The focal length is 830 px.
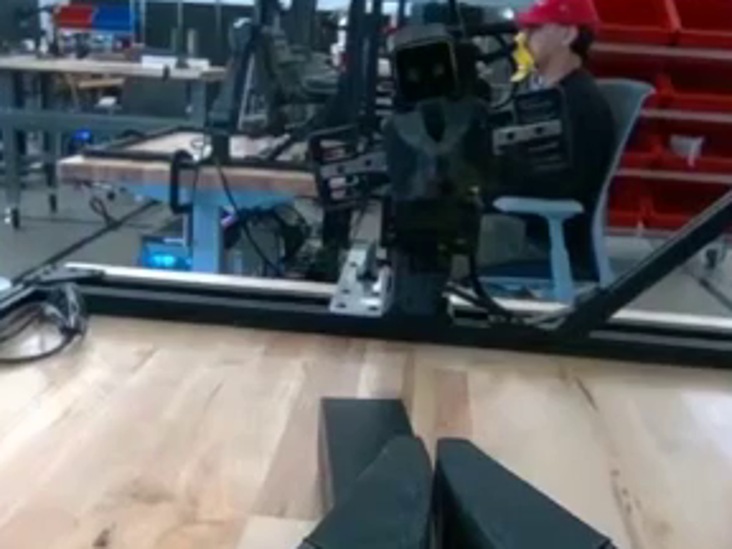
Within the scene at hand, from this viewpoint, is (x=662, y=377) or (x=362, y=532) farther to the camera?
(x=662, y=377)

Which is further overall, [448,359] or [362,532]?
[448,359]

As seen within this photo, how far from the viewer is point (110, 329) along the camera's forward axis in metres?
0.751

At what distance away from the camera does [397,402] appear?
2.010 ft

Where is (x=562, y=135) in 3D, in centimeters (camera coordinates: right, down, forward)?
(13.8, -9.7, 58.9)

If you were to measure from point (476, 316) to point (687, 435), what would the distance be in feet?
0.822

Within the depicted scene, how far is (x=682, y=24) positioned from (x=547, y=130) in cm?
252.8

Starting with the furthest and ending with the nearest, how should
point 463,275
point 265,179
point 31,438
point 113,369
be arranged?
point 265,179 > point 463,275 > point 113,369 > point 31,438

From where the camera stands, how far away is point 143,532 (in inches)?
17.01

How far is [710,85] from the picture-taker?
280.3 cm

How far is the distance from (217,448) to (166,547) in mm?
117

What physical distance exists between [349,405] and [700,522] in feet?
0.802

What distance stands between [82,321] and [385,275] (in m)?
0.287

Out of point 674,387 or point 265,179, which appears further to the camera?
point 265,179

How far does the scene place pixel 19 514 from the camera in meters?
0.442

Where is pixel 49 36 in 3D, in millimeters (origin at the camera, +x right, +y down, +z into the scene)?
(-1564, -1168, 4138)

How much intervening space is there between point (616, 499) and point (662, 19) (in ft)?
8.574

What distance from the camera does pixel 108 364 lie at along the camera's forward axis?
2.180 feet

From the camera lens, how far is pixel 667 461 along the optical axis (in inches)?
21.50

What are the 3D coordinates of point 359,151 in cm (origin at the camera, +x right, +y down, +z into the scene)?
(-0.5, -9.0, 61.5)

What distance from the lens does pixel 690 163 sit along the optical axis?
2.825 meters

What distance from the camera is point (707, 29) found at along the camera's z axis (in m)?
2.817

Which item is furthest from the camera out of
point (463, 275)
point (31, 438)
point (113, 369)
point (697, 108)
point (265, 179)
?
point (697, 108)
